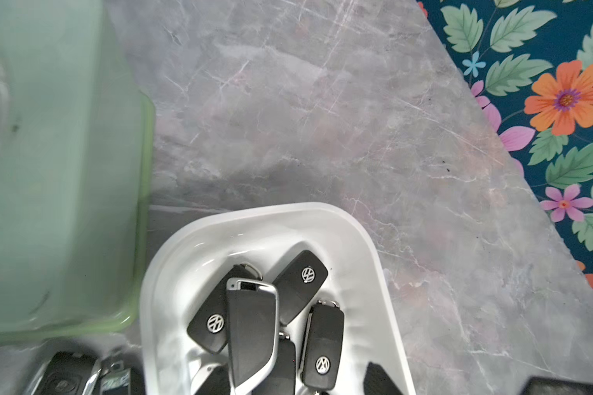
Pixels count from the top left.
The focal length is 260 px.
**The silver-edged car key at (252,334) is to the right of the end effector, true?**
Nope

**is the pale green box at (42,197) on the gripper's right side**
Nope

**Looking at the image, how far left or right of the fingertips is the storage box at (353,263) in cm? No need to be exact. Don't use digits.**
Right by four centimetres

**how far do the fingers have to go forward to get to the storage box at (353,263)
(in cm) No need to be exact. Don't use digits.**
Thirteen centimetres

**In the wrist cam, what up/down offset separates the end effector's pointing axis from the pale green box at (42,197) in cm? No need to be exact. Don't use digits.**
Up by five centimetres

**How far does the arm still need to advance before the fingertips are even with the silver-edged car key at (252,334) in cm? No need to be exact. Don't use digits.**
Seven centimetres

